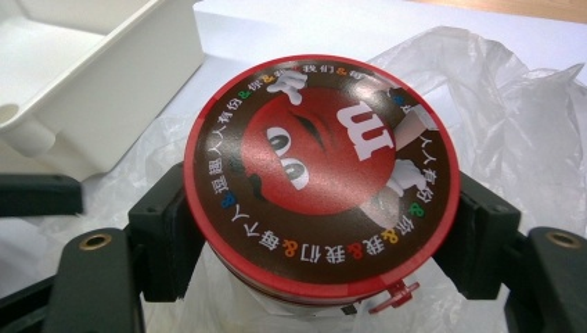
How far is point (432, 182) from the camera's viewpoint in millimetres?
70

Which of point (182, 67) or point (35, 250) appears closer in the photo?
point (35, 250)

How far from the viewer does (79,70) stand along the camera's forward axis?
0.172 m

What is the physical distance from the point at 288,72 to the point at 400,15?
11.61 inches

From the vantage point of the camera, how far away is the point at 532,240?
6.1cm

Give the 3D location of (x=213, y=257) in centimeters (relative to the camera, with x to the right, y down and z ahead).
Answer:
(-4.6, 5.4, 17.7)

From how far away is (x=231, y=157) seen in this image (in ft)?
0.237

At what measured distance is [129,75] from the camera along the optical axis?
21.0 cm

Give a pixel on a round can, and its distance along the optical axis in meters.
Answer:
(320,174), 0.070 meters

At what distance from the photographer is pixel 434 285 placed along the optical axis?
0.160m

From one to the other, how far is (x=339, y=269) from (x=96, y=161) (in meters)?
0.213

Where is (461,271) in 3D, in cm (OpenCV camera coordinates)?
(4.1, 2.5, 7.2)

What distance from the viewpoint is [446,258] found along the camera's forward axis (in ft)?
0.261

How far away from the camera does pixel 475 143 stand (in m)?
0.204

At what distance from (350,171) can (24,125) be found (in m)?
0.173

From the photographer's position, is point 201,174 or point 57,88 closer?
point 201,174
